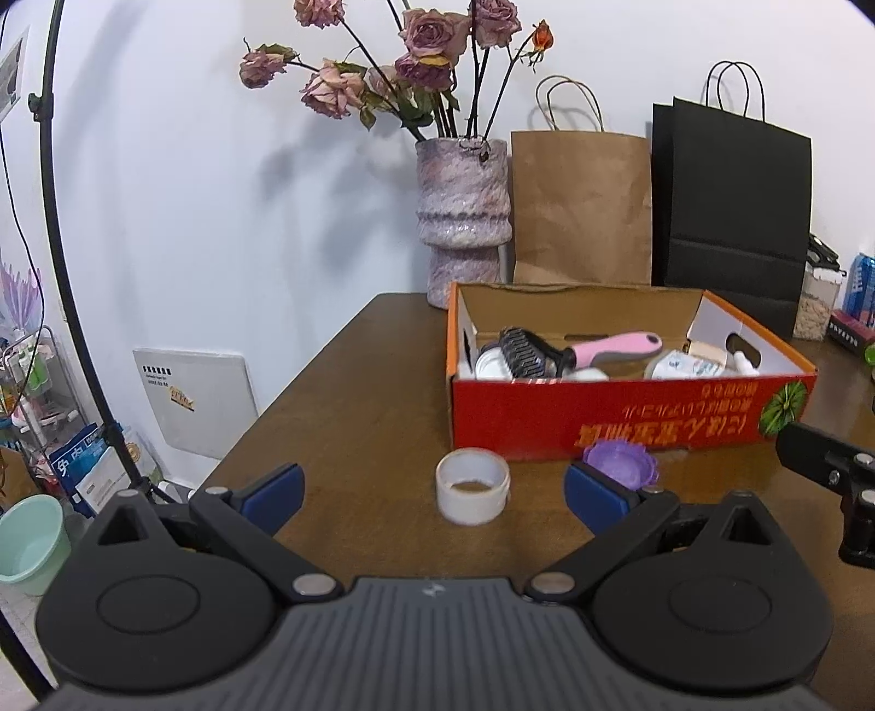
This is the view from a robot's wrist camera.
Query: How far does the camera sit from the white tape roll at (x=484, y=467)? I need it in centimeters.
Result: Around 26.0 cm
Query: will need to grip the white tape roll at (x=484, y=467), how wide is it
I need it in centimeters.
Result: Around 4.3 cm
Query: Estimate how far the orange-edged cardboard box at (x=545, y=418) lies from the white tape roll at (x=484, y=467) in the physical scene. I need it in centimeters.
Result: Around 5.2 cm
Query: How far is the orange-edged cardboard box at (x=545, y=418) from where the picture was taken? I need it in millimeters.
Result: Around 262 mm
